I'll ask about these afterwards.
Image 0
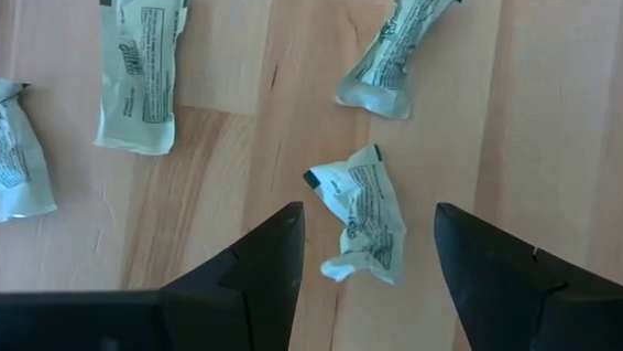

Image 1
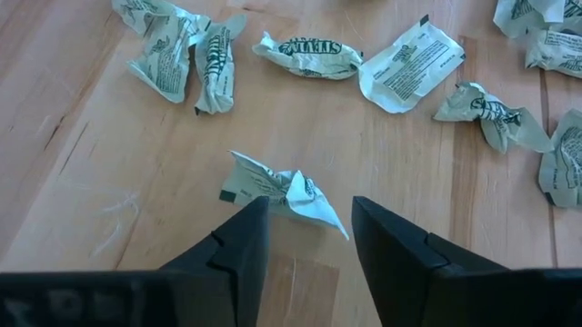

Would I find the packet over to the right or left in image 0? left
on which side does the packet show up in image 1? right
